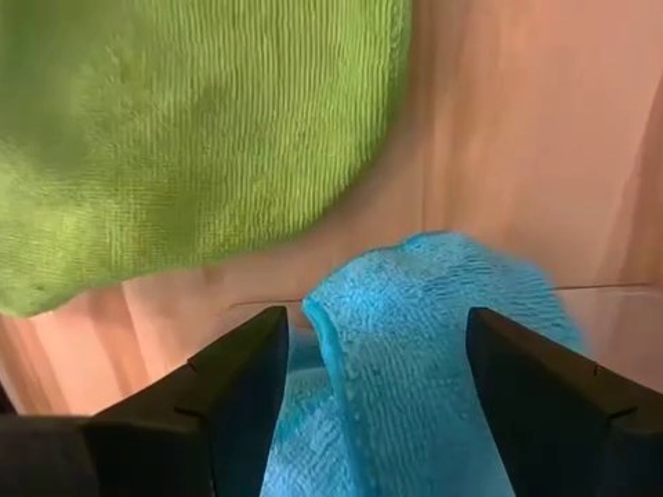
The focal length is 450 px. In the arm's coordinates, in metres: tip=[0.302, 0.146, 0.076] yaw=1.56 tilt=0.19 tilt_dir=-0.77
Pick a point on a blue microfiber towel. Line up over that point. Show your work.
Blue microfiber towel: at (384, 432)
Where the gripper would land: (389, 272)
Gap right in the image ≈ 0.001 m
Gap up in the image ≈ -0.026 m
Image right, in the arm's axes = (cos(yaw), sin(yaw)) = (cos(1.56), sin(1.56)) = (0.011, 1.000)
Image up, in the arm's axes = (-sin(yaw), cos(yaw)) = (-1.000, 0.011)
Move = gap right * image right + gap up * image up = 0.001 * (0.011, 1.000) + (-0.026) * (-1.000, 0.011) = (0.026, 0.001) m
Goal = tip + move = (0.302, 0.146) + (0.026, 0.001) = (0.328, 0.147) m
Length of the move = sqrt(0.026^2 + 0.001^2) = 0.026 m
Lined up before the move (within 0.02 m)? 0.026 >= 0.02, so no
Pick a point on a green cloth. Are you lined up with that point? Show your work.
Green cloth: at (138, 133)
Where the gripper would land: (389, 272)
Gap right in the image ≈ -0.090 m
Gap up in the image ≈ 0.033 m
Image right, in the arm's axes = (cos(yaw), sin(yaw)) = (cos(1.56), sin(1.56)) = (0.011, 1.000)
Image up, in the arm's axes = (-sin(yaw), cos(yaw)) = (-1.000, 0.011)
Move = gap right * image right + gap up * image up = -0.090 * (0.011, 1.000) + 0.033 * (-1.000, 0.011) = (-0.034, -0.090) m
Goal = tip + move = (0.302, 0.146) + (-0.034, -0.090) = (0.268, 0.056) m
Length of the move = sqrt((-0.034)^2 + (-0.090)^2) = 0.096 m
Lined up (within 0.02 m)? 0.096 >= 0.02, so no
